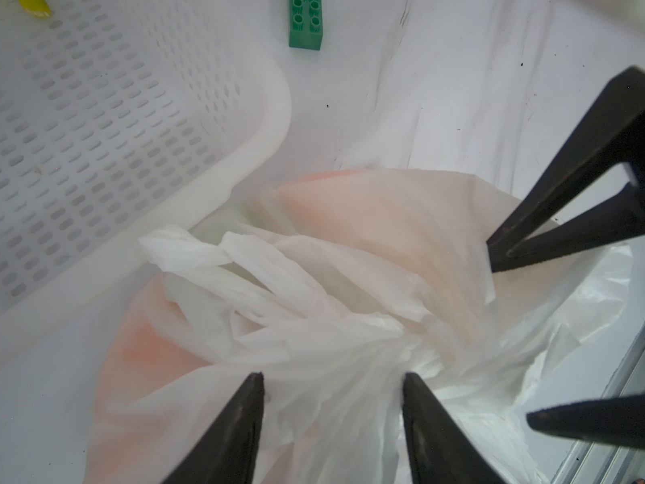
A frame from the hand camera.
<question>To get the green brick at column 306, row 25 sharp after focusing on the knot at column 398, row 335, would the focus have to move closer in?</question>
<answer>no</answer>
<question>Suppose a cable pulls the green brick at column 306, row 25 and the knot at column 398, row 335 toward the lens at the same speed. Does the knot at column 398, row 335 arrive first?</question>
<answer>yes</answer>
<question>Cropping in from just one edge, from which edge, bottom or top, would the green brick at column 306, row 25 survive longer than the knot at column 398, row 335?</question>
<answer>bottom</answer>
